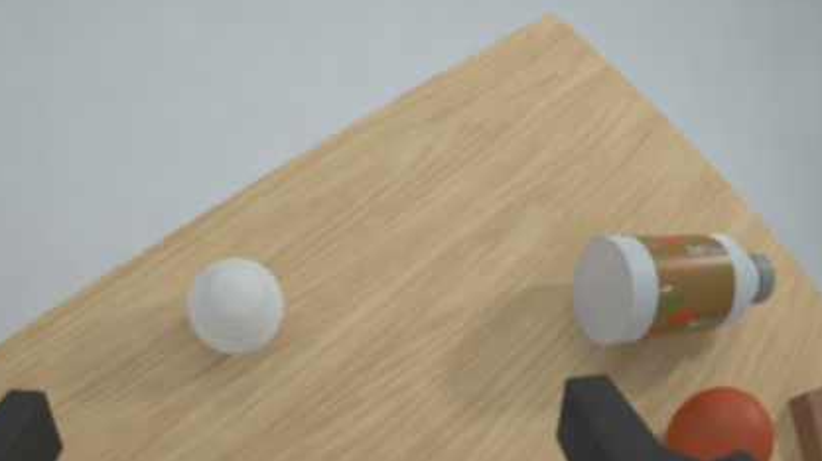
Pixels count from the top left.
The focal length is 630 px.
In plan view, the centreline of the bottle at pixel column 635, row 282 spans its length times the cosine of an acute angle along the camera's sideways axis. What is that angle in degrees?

9°

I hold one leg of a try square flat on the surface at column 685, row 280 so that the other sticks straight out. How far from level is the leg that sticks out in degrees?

73°

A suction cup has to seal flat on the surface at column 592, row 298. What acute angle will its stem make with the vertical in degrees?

90°

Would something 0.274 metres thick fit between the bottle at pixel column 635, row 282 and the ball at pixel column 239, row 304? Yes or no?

no

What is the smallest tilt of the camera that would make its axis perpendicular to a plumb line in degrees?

58°

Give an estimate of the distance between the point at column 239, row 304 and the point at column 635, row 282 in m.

0.173 metres

